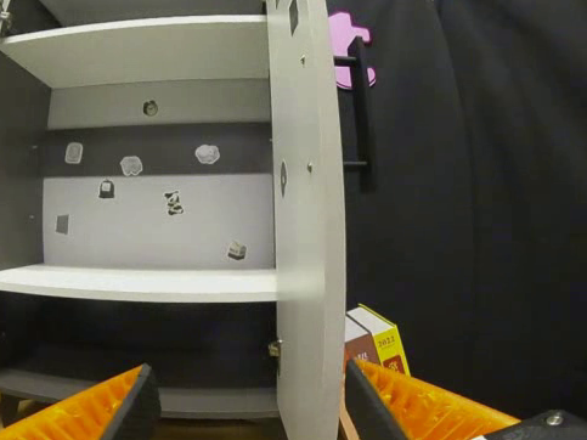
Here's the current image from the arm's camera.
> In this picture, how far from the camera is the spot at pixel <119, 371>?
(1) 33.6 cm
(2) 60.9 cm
2
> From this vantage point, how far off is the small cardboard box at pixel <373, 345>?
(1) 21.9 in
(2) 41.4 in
1
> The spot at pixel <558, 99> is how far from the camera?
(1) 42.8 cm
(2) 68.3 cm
2
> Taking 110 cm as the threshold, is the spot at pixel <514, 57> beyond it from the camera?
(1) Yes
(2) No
2
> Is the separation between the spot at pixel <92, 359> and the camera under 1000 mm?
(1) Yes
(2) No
1
